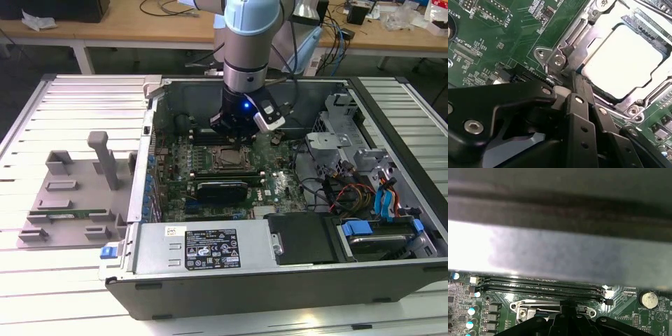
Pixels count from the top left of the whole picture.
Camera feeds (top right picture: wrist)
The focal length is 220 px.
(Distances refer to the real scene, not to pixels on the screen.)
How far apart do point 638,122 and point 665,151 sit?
0.039 meters

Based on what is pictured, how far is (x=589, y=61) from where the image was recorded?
0.147m

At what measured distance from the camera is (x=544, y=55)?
154 mm

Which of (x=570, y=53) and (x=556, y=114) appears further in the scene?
(x=570, y=53)

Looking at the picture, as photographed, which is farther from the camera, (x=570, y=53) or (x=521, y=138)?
(x=570, y=53)

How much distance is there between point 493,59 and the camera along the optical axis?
6.27 inches

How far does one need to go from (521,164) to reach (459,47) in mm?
117

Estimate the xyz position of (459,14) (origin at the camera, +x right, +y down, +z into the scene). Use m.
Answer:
(-0.066, -0.046, 0.145)

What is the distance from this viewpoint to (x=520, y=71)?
0.158 metres

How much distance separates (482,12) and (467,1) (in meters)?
0.011

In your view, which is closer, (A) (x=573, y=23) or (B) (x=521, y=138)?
(B) (x=521, y=138)

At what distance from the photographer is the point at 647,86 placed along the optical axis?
0.155 m

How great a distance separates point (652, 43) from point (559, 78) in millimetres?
67

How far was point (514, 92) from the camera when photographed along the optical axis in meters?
0.099

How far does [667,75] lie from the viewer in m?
0.153

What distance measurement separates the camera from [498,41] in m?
0.152

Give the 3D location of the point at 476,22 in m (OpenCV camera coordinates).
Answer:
(-0.056, -0.041, 0.147)
